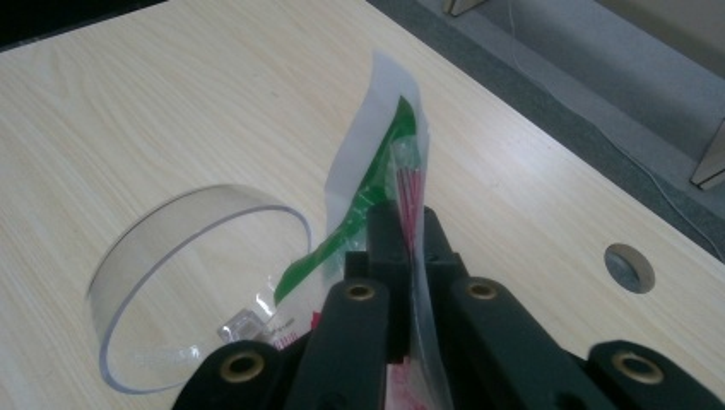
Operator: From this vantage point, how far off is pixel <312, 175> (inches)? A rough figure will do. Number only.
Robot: 13
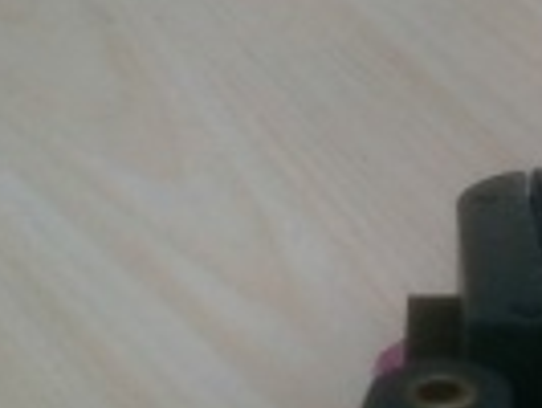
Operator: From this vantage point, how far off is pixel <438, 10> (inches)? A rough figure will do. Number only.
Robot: 7
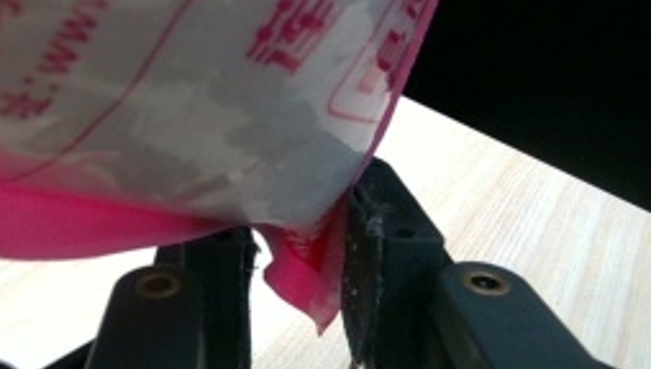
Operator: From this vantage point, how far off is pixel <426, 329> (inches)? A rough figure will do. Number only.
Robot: 3
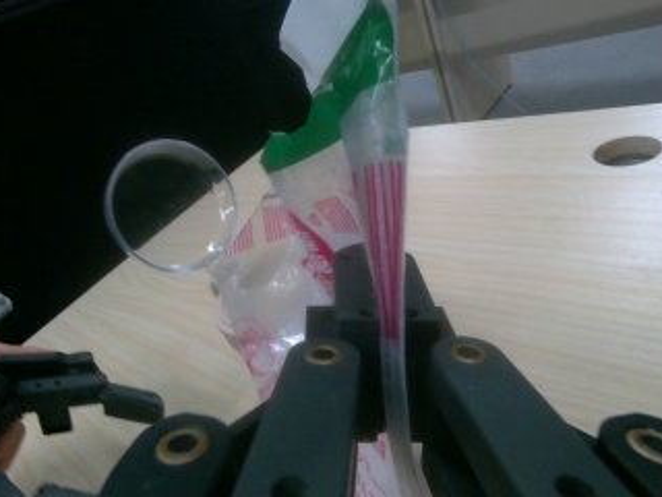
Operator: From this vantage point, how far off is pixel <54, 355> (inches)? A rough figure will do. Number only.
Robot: 11
